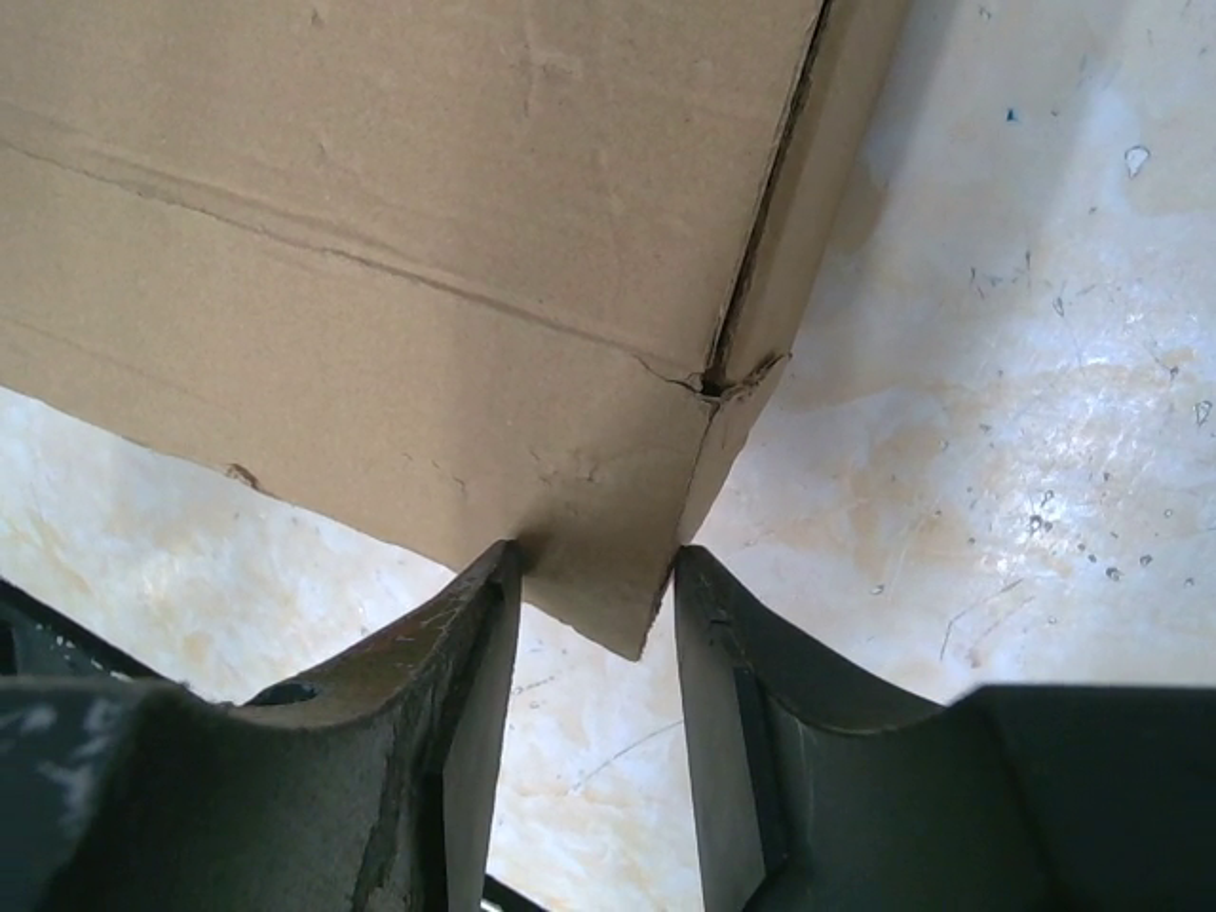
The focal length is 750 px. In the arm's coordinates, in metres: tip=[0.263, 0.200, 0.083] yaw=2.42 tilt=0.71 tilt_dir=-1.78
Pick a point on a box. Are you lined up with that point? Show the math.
Box: pixel (453, 274)
Going straight down, the gripper lands at: (589, 563)
Error right in the picture ≈ -0.021 m
Error up in the picture ≈ 0.056 m
Picture right, in the arm's axes = (cos(yaw), sin(yaw)) = (cos(2.42), sin(2.42)) = (-0.751, 0.661)
Picture up, in the arm's axes = (-sin(yaw), cos(yaw)) = (-0.661, -0.751)
Move = error right · picture right + error up · picture up = -0.021 · (-0.751, 0.661) + 0.056 · (-0.661, -0.751) = (-0.021, -0.056) m
Target = tip + move = (0.263, 0.200) + (-0.021, -0.056) = (0.242, 0.144) m
Length of the move = √((-0.021)² + (-0.056)²) = 0.060 m
Lined up (within 0.02 m)? 0.060 ≥ 0.02, so no
